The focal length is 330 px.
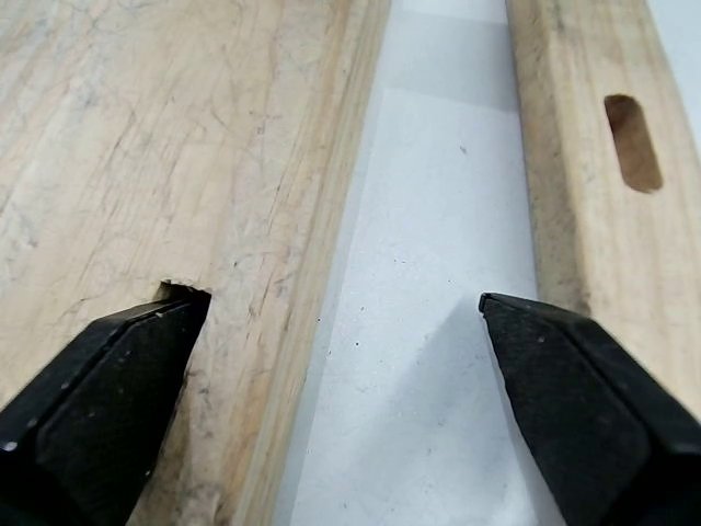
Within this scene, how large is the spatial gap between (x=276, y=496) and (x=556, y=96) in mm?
143

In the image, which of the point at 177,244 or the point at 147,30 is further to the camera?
the point at 147,30

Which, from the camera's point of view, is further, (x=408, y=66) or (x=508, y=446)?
(x=408, y=66)

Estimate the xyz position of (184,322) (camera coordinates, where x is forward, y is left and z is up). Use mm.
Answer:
(79, 39, -9)

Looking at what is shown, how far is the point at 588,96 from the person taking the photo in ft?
0.338

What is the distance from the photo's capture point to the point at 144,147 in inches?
4.14

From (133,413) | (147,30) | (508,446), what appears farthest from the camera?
(147,30)

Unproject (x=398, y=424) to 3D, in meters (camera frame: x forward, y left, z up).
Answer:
(0.095, -0.014, -0.040)

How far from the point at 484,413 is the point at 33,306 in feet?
0.421

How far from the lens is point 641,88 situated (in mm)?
104

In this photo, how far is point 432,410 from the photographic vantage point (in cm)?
9.6

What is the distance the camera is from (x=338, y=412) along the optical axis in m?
0.098

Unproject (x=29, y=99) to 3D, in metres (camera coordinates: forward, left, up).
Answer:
(0.117, 0.115, 0.066)

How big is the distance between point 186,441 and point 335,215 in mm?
73

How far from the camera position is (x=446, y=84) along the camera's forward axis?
0.138m

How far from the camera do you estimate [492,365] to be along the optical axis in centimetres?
10.0

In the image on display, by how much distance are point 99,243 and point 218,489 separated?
74 millimetres

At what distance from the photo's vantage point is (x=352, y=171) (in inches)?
4.88

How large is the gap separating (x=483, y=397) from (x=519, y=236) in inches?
2.23

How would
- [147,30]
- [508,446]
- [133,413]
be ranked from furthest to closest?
[147,30] > [508,446] > [133,413]

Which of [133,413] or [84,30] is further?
[84,30]

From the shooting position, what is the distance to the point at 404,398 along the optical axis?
0.321 feet

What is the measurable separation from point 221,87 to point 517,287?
0.118m
